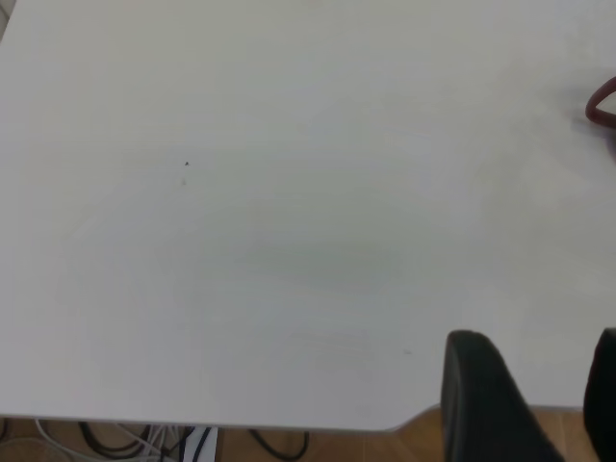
* **Euclidean the red cup @ <602, 105>–pixel <502, 255>:** 200 mm
* **farther object (pixel <477, 42> | pixel <502, 255>):** Pixel <477, 42>
* **range offset pixel <504, 33> behind pixel <406, 371>:** 158 mm
* **spatial distance pixel <406, 371> to pixel <504, 33>:** 380 mm
* **farther from camera (the red cup @ <602, 105> vs pixel <537, 384>):** The red cup @ <602, 105>
* **pixel <124, 321> distance from lens:** 489 mm
* **pixel <169, 240> camera range:** 522 mm
* **spatial distance pixel <477, 42> to pixel <169, 240>:** 376 mm
